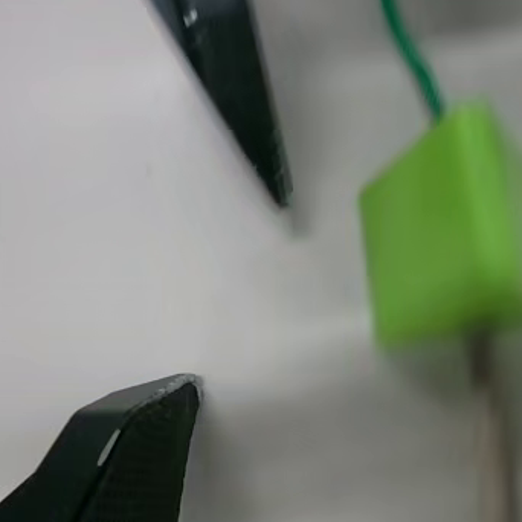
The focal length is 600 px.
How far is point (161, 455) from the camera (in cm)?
8.2
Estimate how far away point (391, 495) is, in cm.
10.1
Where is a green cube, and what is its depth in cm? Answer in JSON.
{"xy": [458, 254], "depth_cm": 8.3}
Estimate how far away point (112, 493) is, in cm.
6.6
